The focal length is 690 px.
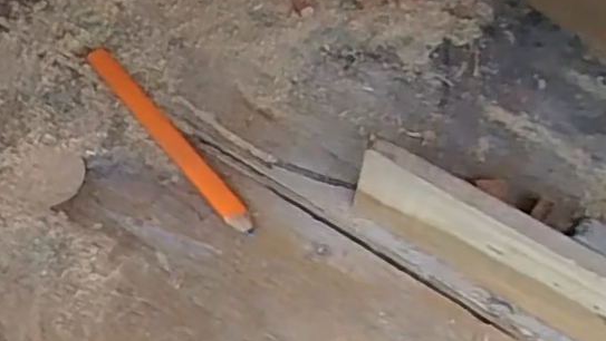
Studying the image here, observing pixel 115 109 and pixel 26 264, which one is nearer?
pixel 26 264

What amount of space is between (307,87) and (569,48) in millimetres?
144

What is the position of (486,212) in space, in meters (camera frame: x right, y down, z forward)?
(0.069, 0.016, 0.259)

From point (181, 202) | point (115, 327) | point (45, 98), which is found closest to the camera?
point (115, 327)

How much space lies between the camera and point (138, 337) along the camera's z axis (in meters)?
0.29

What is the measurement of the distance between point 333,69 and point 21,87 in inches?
6.43

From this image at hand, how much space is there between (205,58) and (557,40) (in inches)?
7.50

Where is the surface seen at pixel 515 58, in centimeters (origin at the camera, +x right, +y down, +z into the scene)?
(11.3, -6.0, 36.9)

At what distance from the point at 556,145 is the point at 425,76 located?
7.5 cm

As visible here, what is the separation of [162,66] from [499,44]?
0.598ft

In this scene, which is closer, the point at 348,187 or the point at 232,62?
the point at 348,187

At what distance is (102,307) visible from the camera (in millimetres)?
295

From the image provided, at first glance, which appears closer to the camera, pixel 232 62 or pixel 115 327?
pixel 115 327

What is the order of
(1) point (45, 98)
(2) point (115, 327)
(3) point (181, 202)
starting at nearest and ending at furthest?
1. (2) point (115, 327)
2. (3) point (181, 202)
3. (1) point (45, 98)

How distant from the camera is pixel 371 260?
307 mm

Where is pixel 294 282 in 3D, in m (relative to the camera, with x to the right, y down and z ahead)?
(-0.004, 0.049, 0.300)

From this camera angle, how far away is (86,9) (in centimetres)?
39.2

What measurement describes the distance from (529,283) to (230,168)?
14.5 centimetres

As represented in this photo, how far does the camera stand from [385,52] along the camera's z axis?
376 mm

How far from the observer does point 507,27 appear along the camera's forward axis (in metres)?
0.38

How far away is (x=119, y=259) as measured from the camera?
0.31 m

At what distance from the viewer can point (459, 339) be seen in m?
0.29

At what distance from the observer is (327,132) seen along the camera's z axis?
0.34 metres
